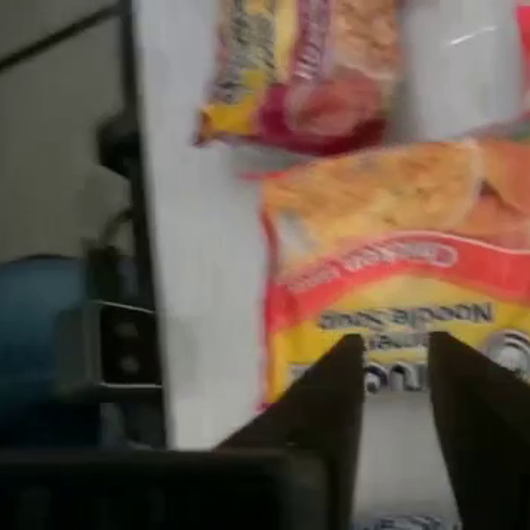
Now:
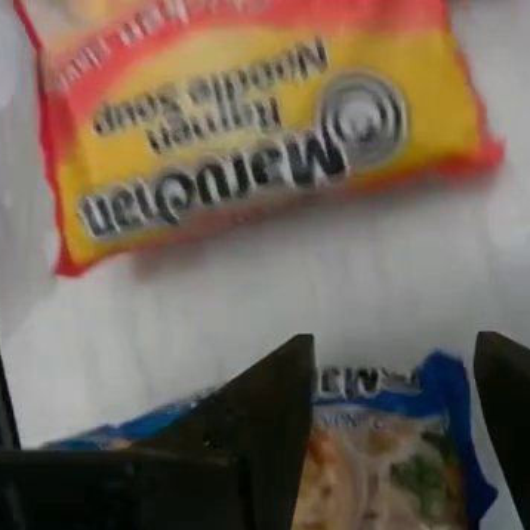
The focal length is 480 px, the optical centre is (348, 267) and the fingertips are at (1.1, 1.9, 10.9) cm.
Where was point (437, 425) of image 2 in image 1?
out of view
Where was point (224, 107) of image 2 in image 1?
[416, 331]
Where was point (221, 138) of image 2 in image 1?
[411, 350]
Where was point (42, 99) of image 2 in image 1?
[269, 286]
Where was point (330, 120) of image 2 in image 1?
[491, 357]
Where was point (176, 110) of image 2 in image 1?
[381, 325]
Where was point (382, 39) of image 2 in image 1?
out of view
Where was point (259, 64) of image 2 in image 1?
[445, 309]
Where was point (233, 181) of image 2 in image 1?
[415, 382]
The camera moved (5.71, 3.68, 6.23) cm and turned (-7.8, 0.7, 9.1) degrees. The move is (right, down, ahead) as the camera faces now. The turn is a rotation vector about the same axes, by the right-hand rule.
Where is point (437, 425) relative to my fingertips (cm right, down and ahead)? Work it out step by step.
In image 1: out of view, so can't triangulate
Estimated depth ~ 10.1 cm
Right of the camera = (x - centre x) * depth / focal length = (437 - 348) * 10.1 / 480 = 1.9 cm
Down from the camera = (y - centre y) * depth / focal length = (425 - 267) * 10.1 / 480 = 3.3 cm
Offset = (right, down, depth) - fingertips = (1.9, 3.3, 10.1) - (1.1, 1.9, 10.9) = (0.8, 1.4, -0.8) cm
Between the fingers? maybe
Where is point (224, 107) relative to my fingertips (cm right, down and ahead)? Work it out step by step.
In image 1: (416, 331)
Lens distortion: small
Without the rotation = (416, 331) rotated by (7.8, -0.7, -9.1) degrees = (414, 255)
Disparity in x = 414 - 224 = 190 px
Pixels from centre = 414 - 348 = 66 px
Depth = (focal length * move right - pixels from centre * move ahead) / disparity = (480 * 5.71 - 66 * 6.23) / 190 = (2740.8 - 411.18) / 190 = 2329.62 / 190 = 12.3 cm
Right of the camera = (x - centre x) * depth / focal length = (224 - 348) * 12.3 / 480 = -3.2 cm
Down from the camera = (y - centre y) * depth / focal length = (107 - 267) * 12.3 / 480 = -4.1 cm
Offset = (right, down, depth) - fingertips = (-3.2, -4.1, 12.3) - (1.1, 1.9, 10.9) = (-4.3, -6.0, 1.4) cm
Between the fingers? no
